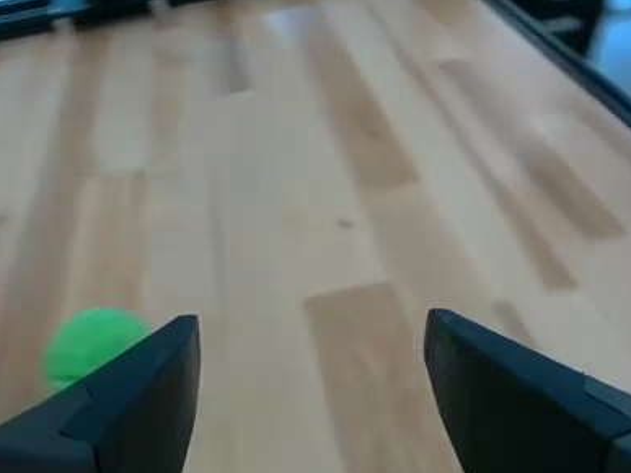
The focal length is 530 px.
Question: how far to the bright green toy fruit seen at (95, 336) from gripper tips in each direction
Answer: 8.2 centimetres left, 6.0 centimetres down and 10.3 centimetres forward, relative to the hand.

